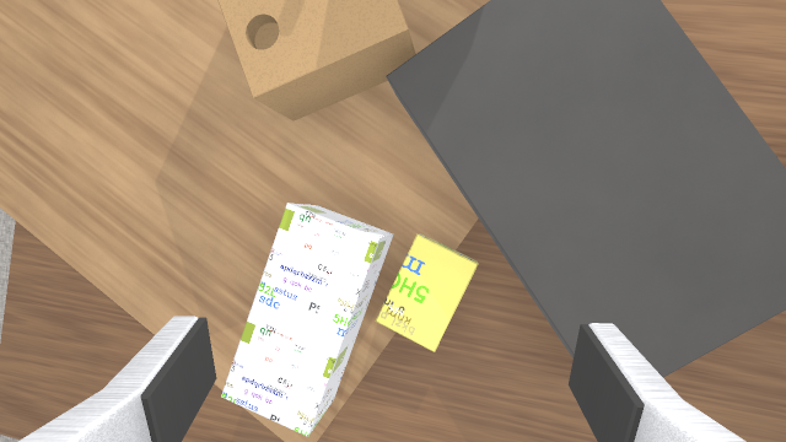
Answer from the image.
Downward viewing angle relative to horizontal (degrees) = 81
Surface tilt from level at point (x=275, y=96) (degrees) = 90
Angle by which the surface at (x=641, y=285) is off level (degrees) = 0
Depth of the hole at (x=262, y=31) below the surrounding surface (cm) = 1.0
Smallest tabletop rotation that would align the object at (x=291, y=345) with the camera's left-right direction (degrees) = 70
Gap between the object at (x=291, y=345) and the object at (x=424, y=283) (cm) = 1.0
